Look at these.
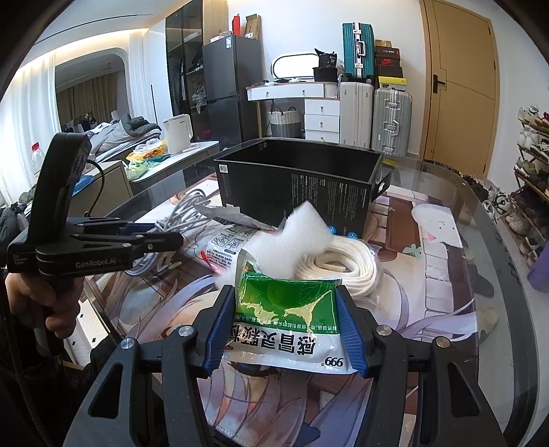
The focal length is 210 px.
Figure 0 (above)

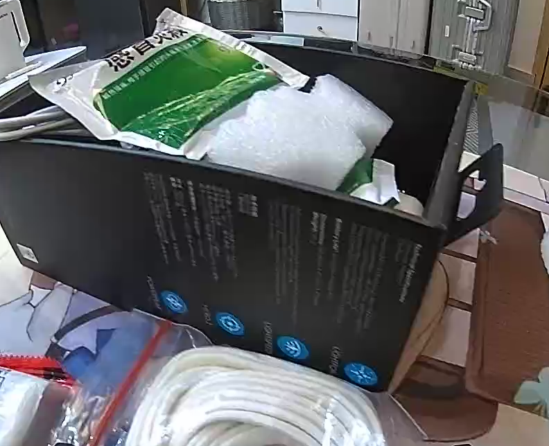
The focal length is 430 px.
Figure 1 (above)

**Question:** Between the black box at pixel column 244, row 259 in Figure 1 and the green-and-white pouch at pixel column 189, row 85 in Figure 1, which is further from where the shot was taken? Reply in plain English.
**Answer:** The green-and-white pouch is more distant.

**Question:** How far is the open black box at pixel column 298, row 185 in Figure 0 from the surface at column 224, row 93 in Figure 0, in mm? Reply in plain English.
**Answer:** It's about 2415 millimetres.

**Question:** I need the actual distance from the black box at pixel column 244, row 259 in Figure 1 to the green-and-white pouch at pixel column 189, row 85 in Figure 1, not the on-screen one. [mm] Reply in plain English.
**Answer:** Just about 70 millimetres.

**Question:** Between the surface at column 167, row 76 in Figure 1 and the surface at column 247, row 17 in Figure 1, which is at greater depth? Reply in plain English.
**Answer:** The farther one is the surface at column 247, row 17 in Figure 1.

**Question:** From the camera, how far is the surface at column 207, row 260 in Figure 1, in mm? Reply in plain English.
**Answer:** 113 millimetres or so.

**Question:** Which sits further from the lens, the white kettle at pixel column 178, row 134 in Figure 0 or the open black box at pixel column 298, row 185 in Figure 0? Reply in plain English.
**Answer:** It would be the white kettle.

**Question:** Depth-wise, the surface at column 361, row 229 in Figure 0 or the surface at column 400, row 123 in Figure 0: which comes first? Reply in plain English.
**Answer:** It's the surface at column 361, row 229 in Figure 0.

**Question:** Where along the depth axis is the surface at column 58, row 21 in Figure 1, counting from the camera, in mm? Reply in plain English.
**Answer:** It's 2264 millimetres away.

